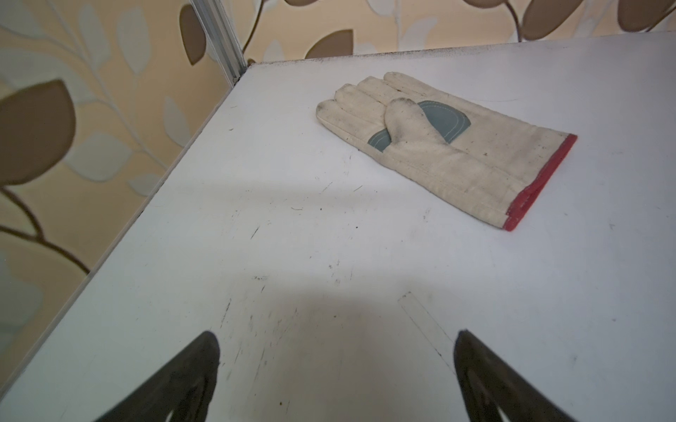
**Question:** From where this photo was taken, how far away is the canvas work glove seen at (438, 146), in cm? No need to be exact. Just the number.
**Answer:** 23

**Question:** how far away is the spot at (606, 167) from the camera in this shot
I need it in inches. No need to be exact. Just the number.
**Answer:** 8

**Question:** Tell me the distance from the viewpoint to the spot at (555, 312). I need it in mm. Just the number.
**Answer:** 153

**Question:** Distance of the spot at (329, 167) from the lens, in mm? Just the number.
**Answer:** 259

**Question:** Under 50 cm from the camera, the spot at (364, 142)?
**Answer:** yep

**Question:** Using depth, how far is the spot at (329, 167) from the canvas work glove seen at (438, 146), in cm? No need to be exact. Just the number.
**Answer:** 11

